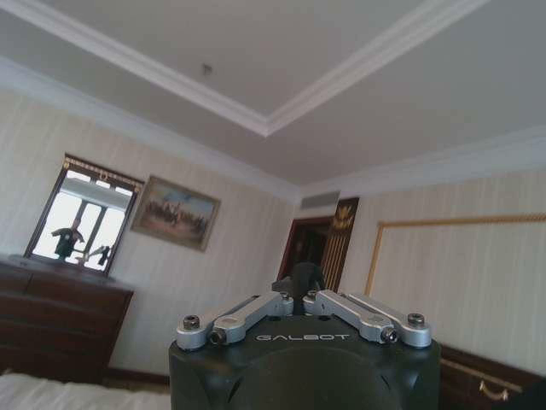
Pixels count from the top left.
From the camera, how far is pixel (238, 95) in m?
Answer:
around 2.67 metres
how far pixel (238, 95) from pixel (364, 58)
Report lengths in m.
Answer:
around 1.14 metres
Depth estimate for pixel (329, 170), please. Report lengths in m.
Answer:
around 3.37 metres
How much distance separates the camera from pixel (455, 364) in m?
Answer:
around 1.82 metres
